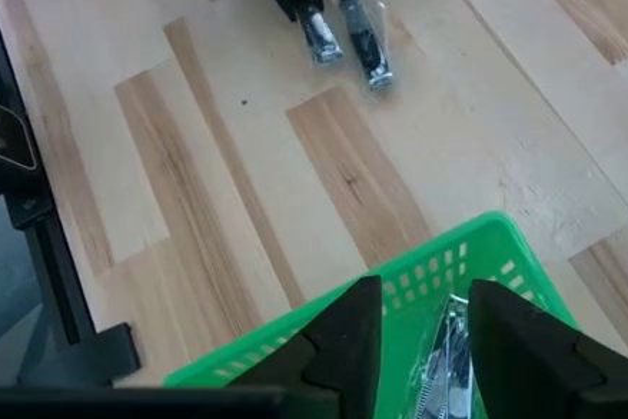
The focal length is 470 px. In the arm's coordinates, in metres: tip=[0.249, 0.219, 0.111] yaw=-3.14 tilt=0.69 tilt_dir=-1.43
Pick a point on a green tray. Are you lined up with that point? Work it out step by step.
Green tray: at (481, 252)
Going straight down, the gripper lands at: (431, 332)
Offset right in the image ≈ 0.022 m
Offset up in the image ≈ 0.032 m
Image right, in the arm's axes = (cos(yaw), sin(yaw)) = (cos(-3.14), sin(-3.14)) = (-1.000, -0.002)
Image up, in the arm's axes = (-sin(yaw), cos(yaw)) = (0.002, -1.000)
Move = offset right * image right + offset up * image up = 0.022 * (-1.000, -0.002) + 0.032 * (0.002, -1.000) = (-0.022, -0.032) m
New position = tip + move = (0.249, 0.219) + (-0.022, -0.032) = (0.227, 0.187) m
Length of the move = sqrt((-0.022)^2 + (-0.032)^2) = 0.039 m
Lined up (within 0.02 m)? 0.039 >= 0.02, so no
